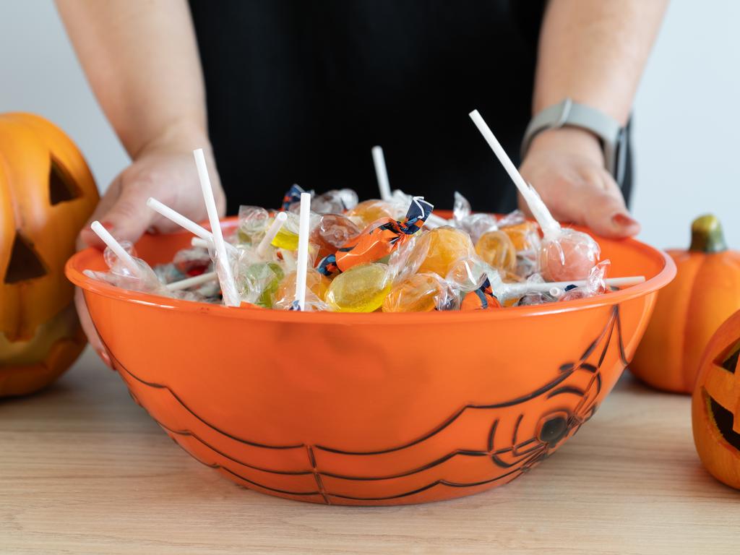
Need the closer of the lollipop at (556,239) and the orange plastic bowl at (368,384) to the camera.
The orange plastic bowl
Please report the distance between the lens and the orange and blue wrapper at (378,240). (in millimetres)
532 mm
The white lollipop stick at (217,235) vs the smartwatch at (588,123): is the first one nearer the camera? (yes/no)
Yes
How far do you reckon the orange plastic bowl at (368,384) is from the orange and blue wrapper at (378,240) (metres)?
0.084 m
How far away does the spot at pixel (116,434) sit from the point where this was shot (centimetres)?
61.2 cm
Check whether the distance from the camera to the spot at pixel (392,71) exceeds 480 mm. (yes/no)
Yes
